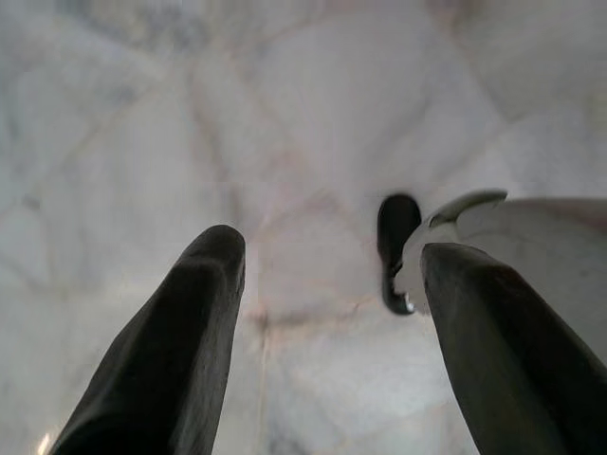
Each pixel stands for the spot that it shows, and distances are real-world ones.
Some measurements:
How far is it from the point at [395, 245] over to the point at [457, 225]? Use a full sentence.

Taking depth into account, the point at [395, 245] and the point at [457, 225] are 35.1 centimeters apart.

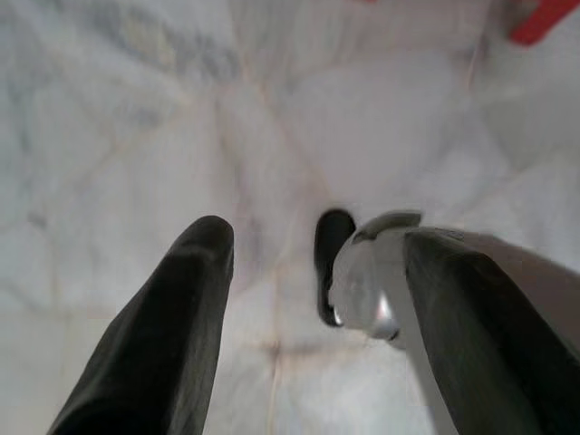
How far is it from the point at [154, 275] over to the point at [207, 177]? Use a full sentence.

Taking depth into account, the point at [154, 275] and the point at [207, 177] are 56.5 centimeters apart.

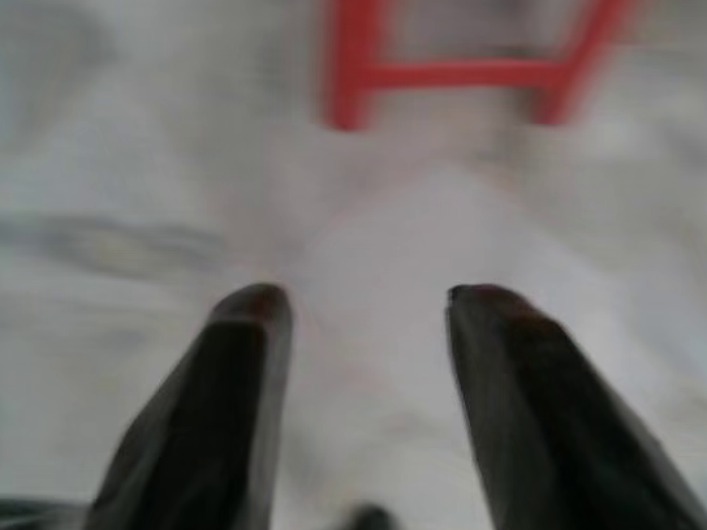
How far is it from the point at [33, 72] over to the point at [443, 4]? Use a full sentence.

Taking depth into account, the point at [33, 72] and the point at [443, 4] are 62.5 centimeters apart.

